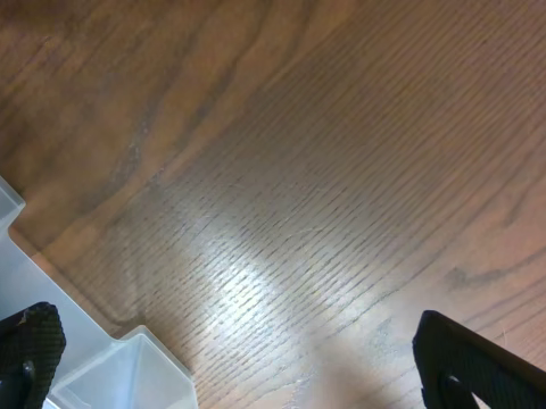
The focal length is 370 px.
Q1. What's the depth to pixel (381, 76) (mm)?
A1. Approximately 215 millimeters.

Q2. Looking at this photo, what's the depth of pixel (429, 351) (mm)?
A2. Approximately 93 millimeters.

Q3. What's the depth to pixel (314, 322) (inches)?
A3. 10 inches.

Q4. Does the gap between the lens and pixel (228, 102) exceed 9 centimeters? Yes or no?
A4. Yes

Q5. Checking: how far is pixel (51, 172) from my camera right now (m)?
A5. Somewhere near 0.19 meters.

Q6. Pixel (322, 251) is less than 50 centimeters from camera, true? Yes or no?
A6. Yes

